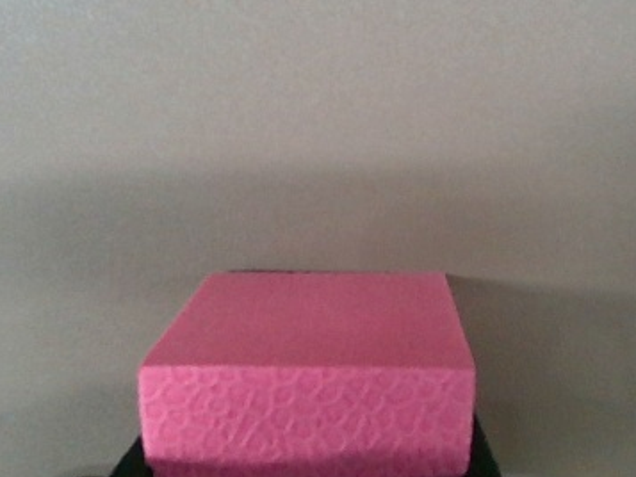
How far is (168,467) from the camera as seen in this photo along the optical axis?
12.8 cm

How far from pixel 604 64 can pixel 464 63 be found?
31 mm

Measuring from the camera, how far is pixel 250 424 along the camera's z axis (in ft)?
0.407

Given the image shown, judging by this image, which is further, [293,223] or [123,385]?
[123,385]

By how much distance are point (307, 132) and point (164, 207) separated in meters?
0.042

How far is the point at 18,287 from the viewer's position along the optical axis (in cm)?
19.1

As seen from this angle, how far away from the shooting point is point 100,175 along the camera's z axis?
0.578 feet

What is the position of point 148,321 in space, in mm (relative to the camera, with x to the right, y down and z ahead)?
(-44, 22, 187)

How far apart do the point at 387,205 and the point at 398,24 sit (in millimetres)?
43

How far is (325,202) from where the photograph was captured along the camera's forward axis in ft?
0.551

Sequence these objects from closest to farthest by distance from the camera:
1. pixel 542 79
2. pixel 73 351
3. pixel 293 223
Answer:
pixel 542 79
pixel 293 223
pixel 73 351

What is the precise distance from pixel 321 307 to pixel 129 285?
0.200 feet

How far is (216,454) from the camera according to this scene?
0.413 ft

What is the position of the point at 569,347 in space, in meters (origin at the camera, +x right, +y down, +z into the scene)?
(0.062, 0.027, 0.168)

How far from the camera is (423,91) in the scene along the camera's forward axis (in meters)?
0.156

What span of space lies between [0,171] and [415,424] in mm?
125

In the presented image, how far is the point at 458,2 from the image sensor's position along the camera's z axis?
0.149 meters

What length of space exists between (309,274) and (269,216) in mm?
17

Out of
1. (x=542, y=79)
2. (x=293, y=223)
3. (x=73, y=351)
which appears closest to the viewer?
(x=542, y=79)

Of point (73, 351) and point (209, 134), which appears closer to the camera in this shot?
point (209, 134)

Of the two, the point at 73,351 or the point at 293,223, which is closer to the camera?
the point at 293,223

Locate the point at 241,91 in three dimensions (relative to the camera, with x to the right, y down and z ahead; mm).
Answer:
(-18, -35, 164)

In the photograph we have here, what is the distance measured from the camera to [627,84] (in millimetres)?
147
